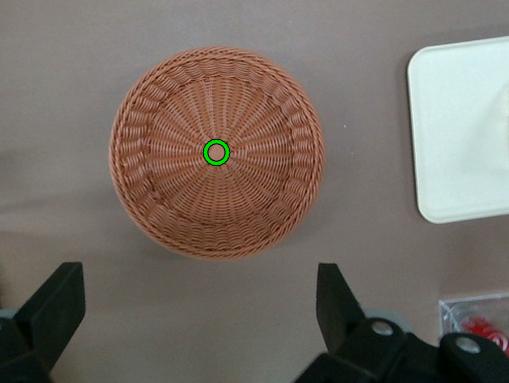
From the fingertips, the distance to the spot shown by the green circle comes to 41.8 cm.
